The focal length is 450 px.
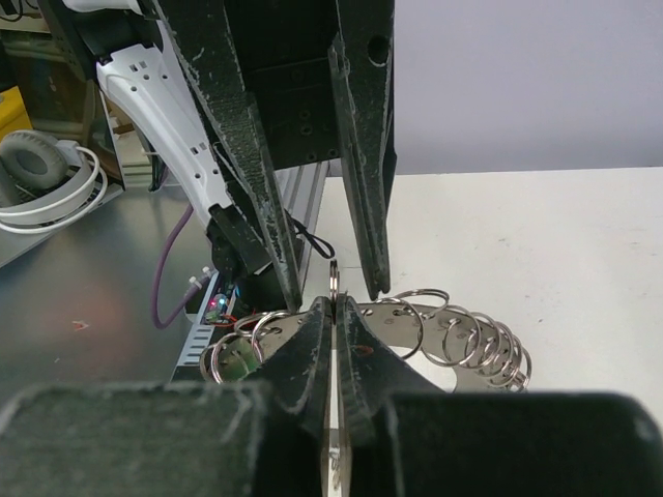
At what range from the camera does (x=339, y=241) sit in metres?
0.618

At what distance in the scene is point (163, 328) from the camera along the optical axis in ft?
1.783

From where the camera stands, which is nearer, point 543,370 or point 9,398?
point 543,370

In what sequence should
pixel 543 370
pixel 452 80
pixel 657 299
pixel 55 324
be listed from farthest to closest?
1. pixel 452 80
2. pixel 55 324
3. pixel 657 299
4. pixel 543 370

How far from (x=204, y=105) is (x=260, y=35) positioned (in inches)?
1.20

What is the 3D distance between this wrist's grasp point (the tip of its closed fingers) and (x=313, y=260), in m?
0.446

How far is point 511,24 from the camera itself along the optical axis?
1.935 feet

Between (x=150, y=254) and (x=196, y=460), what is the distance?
2.196 ft

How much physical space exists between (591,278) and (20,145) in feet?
2.873

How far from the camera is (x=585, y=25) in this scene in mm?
579

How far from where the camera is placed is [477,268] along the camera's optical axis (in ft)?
1.797

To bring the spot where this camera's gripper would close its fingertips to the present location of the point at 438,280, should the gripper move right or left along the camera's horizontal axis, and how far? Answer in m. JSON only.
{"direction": "right", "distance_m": 0.129}

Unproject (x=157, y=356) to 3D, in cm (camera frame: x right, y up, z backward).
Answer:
(-19.8, -12.4, -51.3)

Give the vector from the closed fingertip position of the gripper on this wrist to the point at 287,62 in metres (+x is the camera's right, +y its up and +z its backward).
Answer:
(-0.016, 0.083, -0.004)

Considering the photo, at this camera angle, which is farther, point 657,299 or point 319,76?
point 657,299

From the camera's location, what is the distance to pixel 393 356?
9.3 cm

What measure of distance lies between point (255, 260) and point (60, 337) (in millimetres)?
292

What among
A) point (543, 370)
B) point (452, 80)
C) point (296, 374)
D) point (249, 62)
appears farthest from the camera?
point (452, 80)

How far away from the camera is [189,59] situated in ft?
0.453

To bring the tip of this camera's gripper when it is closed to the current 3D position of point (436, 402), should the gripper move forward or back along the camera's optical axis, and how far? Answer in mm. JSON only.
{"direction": "back", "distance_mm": 117}

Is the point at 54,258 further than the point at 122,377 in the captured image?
Yes

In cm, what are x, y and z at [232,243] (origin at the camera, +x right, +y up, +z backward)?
(-9.8, 0.5, -44.7)

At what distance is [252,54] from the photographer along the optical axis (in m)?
0.151

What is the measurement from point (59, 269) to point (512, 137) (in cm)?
71.1

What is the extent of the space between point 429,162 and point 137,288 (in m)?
0.492

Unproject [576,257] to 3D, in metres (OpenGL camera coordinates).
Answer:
(0.300, -0.011, -0.538)

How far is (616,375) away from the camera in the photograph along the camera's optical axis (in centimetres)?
42.3
